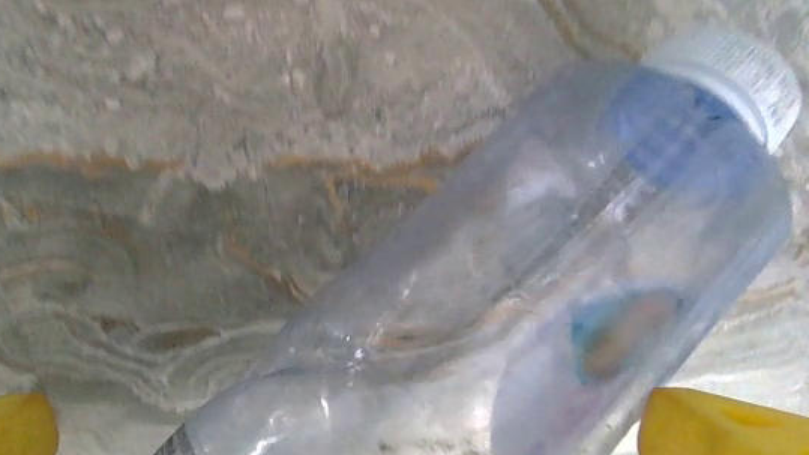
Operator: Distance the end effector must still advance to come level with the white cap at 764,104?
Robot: 1.6 inches
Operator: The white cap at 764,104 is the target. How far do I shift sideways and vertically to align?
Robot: Right 3.1 inches / up 1.6 inches
